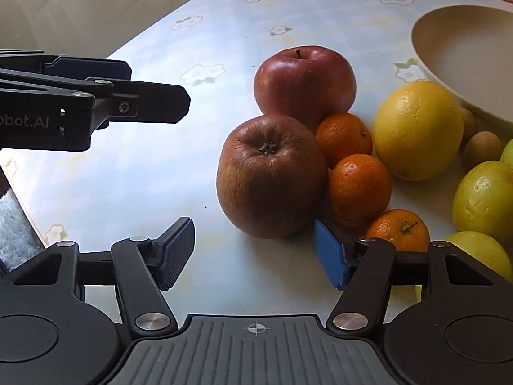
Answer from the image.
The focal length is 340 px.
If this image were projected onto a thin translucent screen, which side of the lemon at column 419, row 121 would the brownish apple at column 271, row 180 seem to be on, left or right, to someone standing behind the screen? right
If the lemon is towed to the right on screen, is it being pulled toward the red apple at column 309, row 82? no
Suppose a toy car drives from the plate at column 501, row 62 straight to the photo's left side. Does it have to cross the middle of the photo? yes
